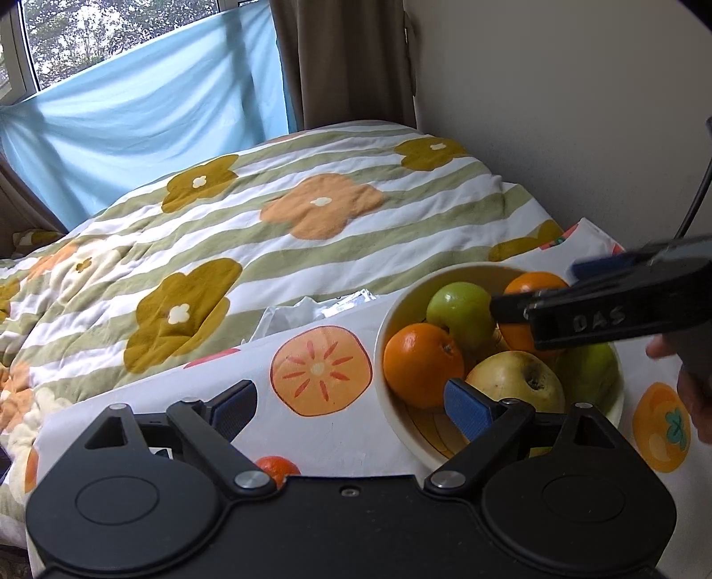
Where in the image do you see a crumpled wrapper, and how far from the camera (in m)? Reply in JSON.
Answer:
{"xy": [307, 312], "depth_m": 0.494}

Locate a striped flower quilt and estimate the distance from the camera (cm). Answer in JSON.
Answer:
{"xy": [284, 214], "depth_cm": 75.1}

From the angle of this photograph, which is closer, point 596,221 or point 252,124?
point 596,221

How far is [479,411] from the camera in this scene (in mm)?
106

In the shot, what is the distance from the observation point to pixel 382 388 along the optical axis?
0.707 ft

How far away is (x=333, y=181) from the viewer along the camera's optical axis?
832 millimetres

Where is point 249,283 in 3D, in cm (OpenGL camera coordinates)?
(-18.9, 4.9, -60.2)

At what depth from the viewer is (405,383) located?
0.679ft

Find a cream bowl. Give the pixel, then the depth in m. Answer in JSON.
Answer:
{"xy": [395, 310], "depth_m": 0.256}

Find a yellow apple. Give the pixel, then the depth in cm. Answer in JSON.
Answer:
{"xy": [516, 379], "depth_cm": 17.2}

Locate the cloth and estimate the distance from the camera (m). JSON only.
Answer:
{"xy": [325, 427], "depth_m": 0.237}

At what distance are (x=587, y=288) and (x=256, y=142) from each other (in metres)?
1.51

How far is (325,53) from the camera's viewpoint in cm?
100.0

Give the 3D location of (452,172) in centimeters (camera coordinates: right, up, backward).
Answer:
(26.7, 35.6, -78.5)

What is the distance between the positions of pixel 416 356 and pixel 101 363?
65.7cm

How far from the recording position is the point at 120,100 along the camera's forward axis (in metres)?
0.91

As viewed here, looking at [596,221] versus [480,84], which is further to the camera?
[480,84]

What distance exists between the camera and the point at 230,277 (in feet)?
2.06

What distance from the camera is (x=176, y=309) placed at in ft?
1.96

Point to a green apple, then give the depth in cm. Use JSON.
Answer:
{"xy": [460, 312], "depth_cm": 23.0}

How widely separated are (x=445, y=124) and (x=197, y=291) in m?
1.08

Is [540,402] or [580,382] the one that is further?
[580,382]

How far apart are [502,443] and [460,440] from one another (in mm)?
155
